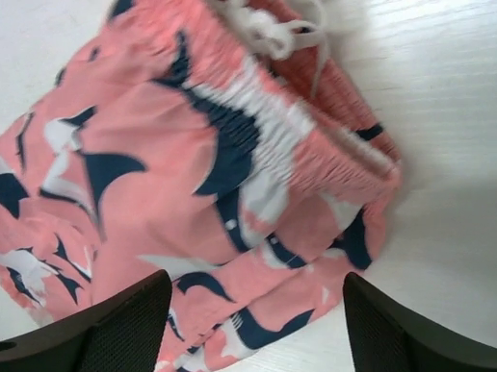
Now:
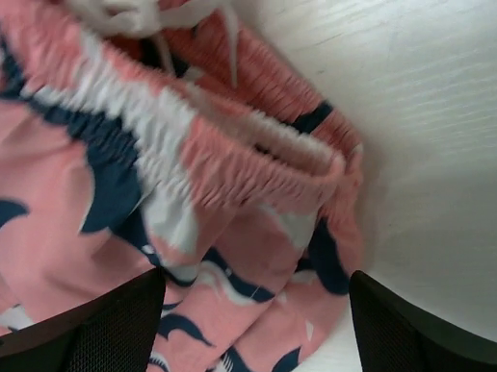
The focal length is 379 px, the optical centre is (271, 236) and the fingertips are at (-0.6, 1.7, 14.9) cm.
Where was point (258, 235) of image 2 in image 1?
[310, 215]
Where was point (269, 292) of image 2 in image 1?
[303, 261]
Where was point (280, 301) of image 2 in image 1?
[307, 270]
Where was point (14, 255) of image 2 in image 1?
[123, 200]
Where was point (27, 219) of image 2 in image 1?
[144, 175]
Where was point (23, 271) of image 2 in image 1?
[127, 214]
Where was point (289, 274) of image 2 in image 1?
[323, 249]
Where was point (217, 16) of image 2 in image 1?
[316, 47]
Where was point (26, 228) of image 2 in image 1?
[140, 182]
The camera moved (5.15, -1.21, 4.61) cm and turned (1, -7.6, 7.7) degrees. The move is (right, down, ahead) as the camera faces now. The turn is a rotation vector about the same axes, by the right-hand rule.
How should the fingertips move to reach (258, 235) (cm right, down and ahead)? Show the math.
Same point in image 1: (310, 215)
Lens distortion: small
With the camera's turn undone = (310, 215) rotated by (-1, 7.6, -7.7) degrees = (359, 213)
Disparity in x = 359 - 258 = 101 px
Pixels from centre = 359 - 271 = 88 px
Depth = (focal length * move right - pixels from centre * move ahead) / disparity = (379 * 5.15 - 88 * 4.61) / 101 = (1951.85 - 405.68) / 101 = 1546.17 / 101 = 15.3 cm
Right of the camera = (x - centre x) * depth / focal length = (258 - 271) * 15.3 / 379 = -0.5 cm
Down from the camera = (y - centre y) * depth / focal length = (235 - 236) * 15.3 / 379 = 0.0 cm
Offset = (right, down, depth) - fingertips = (-0.5, 0.0, 15.3) - (-0.6, 1.7, 14.9) = (0.1, -1.7, 0.4) cm
Would closing now pinch that exact spot? maybe
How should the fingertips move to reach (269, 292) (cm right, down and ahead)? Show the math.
Same point in image 1: (303, 261)
Lens distortion: small
With the camera's turn undone = (303, 261) rotated by (-1, 7.6, -7.7) degrees = (358, 260)
Disparity in x = 358 - 269 = 89 px
Pixels from centre = 358 - 271 = 87 px
Depth = (focal length * move right - pixels from centre * move ahead) / disparity = (379 * 5.15 - 87 * 4.61) / 89 = (1951.85 - 401.07) / 89 = 1550.78 / 89 = 17.4 cm
Right of the camera = (x - centre x) * depth / focal length = (269 - 271) * 17.4 / 379 = -0.1 cm
Down from the camera = (y - centre y) * depth / focal length = (292 - 236) * 17.4 / 379 = 2.6 cm
Offset = (right, down, depth) - fingertips = (-0.1, 2.6, 17.4) - (-0.6, 1.7, 14.9) = (0.5, 0.9, 2.5) cm
Would closing now pinch that exact spot? no
